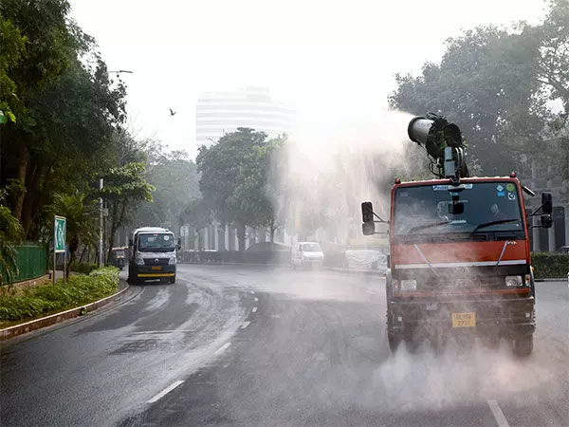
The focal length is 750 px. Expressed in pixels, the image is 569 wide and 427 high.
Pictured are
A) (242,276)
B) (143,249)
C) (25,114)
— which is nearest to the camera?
(25,114)

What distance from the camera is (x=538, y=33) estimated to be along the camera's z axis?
1513 inches

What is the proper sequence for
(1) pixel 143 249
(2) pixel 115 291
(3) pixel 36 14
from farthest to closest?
(1) pixel 143 249
(2) pixel 115 291
(3) pixel 36 14

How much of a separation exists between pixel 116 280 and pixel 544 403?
2704cm

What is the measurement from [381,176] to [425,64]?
11550 mm

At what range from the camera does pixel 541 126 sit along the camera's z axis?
42.1 meters

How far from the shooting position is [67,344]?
1412 centimetres

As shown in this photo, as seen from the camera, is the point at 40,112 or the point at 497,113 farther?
the point at 497,113

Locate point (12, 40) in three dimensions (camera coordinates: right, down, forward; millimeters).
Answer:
(-4963, -3162, 13781)

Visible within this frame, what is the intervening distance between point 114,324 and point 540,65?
30462 mm

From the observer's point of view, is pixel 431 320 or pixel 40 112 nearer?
pixel 431 320

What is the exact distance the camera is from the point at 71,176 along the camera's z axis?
3669 centimetres

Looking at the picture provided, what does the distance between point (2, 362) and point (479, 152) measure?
42.1m

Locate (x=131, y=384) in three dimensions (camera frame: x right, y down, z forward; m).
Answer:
(-1.95, 2.18, 9.61)

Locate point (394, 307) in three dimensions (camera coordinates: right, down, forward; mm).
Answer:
(1626, 1389, 11102)

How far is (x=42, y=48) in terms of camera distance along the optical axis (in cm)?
1758

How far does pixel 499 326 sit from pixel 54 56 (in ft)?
40.7

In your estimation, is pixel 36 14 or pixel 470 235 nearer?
pixel 470 235

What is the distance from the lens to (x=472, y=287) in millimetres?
10883

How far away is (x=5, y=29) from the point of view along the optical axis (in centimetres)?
1322

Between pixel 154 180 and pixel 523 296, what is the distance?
68171 millimetres

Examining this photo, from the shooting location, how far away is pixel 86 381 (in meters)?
9.92

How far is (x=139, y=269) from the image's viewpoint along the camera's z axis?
37.5 meters
